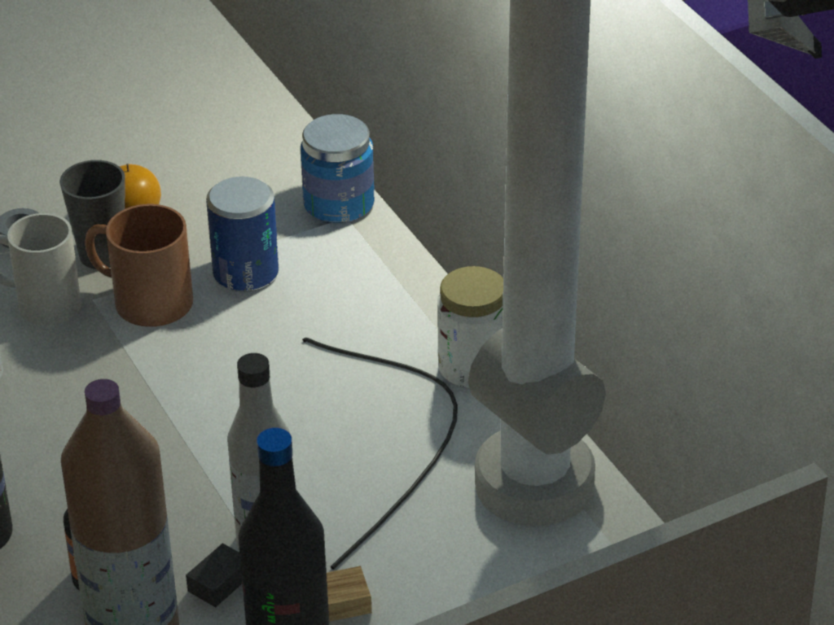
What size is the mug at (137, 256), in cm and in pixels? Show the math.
Physical span ≈ 13.1 cm
Endpoints: (133, 206), (144, 326)
Apparent span = √((144 − 133)² + (326 − 206)²) = 121 px
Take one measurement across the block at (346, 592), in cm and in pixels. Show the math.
Physical span ≈ 4.6 cm
Endpoints: (342, 570), (351, 616)
Apparent span = √((351 − 342)² + (616 − 570)²) = 47 px
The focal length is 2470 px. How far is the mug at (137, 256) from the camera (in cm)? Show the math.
Distance = focal length × physical span ÷ apparent span = 2470 × 13.1 ÷ 121 = 267.4 cm
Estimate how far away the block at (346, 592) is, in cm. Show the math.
Distance = focal length × physical span ÷ apparent span = 2470 × 4.6 ÷ 47 = 241.7 cm
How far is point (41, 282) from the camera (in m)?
2.650
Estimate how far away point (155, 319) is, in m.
2.677
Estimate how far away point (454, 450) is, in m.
2.525
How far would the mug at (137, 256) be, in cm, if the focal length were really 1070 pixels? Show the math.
Distance = focal length × physical span ÷ apparent span = 1070 × 13.1 ÷ 121 = 115.8 cm
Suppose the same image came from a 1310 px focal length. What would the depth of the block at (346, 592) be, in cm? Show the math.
Distance = focal length × physical span ÷ apparent span = 1310 × 4.6 ÷ 47 = 128.2 cm
